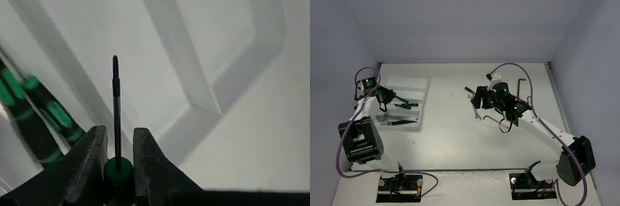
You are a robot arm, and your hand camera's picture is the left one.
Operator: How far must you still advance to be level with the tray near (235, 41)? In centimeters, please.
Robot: About 17.4 cm along the axis.
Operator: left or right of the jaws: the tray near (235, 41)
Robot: Right.
